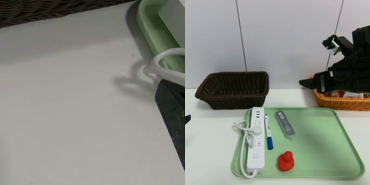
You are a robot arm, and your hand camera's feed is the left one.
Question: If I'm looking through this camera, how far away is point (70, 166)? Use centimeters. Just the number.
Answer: 27.2

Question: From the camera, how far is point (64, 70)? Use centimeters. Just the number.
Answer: 31.9

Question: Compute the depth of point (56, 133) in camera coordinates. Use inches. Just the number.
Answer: 11.2

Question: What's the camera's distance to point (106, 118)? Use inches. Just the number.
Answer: 11.8

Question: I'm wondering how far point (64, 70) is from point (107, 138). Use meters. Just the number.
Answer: 0.080

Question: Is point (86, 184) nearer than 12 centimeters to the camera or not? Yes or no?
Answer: no

